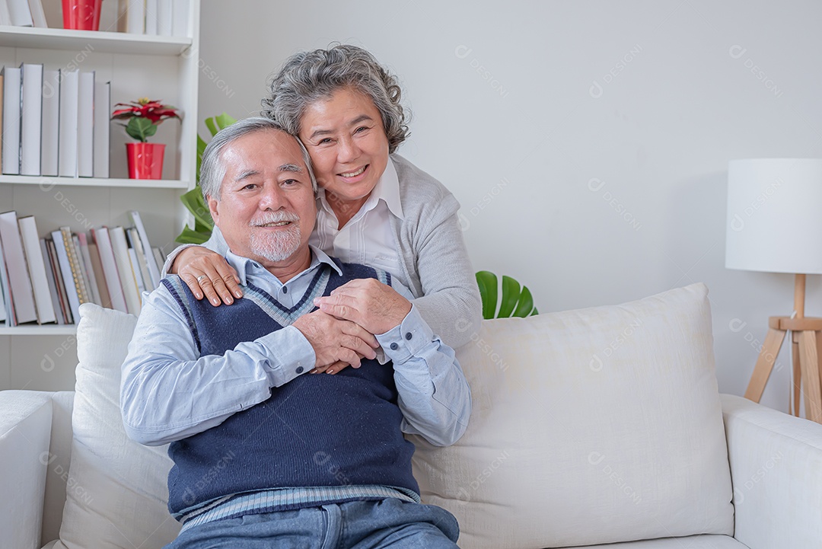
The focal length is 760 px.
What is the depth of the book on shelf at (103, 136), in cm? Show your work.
Edges: (102, 82), (101, 177)
Actual size ≈ 27.3 cm
Apparent size = sqrt((102 - 101)^2 + (177 - 82)^2) = 95 px
Depth = focal length * actual size / apparent size = 760 * 27.3 / 95 = 218.4 cm
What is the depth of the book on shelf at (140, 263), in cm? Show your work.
Edges: (128, 228), (150, 291)
Actual size ≈ 19.7 cm
Apparent size = sqrt((150 - 128)^2 + (291 - 228)^2) = 67 px
Depth = focal length * actual size / apparent size = 760 * 19.7 / 67 = 223.5 cm
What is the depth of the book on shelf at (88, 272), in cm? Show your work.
Edges: (79, 233), (95, 304)
Actual size ≈ 21.2 cm
Apparent size = sqrt((95 - 79)^2 + (304 - 233)^2) = 73 px
Depth = focal length * actual size / apparent size = 760 * 21.2 / 73 = 220.7 cm
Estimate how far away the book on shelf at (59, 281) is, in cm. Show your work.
Edges: (49, 239), (69, 323)
Actual size ≈ 24.9 cm
Apparent size = sqrt((69 - 49)^2 + (323 - 239)^2) = 86 px
Depth = focal length * actual size / apparent size = 760 * 24.9 / 86 = 220.0 cm
